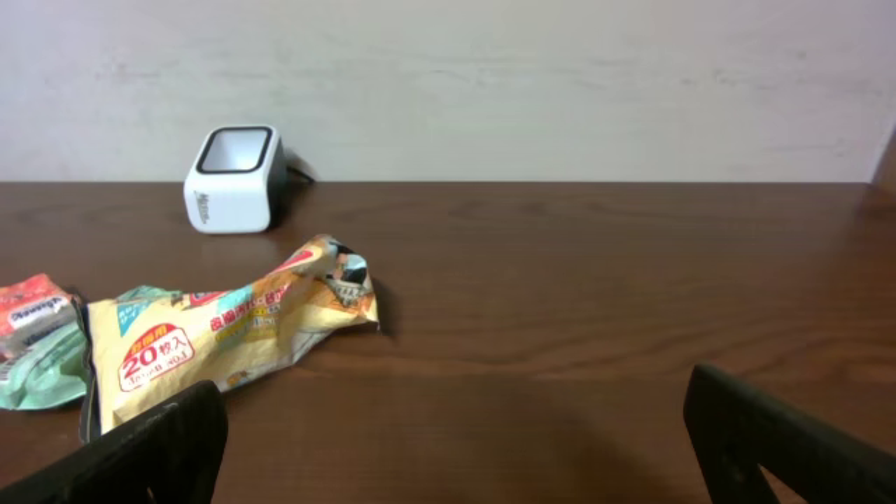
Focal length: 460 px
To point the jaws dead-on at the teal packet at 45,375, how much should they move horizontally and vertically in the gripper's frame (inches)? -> left: 10.1 inches, then down: 4.8 inches
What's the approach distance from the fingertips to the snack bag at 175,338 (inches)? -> 5.4 inches
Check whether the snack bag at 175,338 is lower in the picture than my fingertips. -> no
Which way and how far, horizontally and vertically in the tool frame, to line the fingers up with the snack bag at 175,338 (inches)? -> left: 6.0 inches, then down: 3.1 inches
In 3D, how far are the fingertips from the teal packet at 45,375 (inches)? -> 12.8 inches
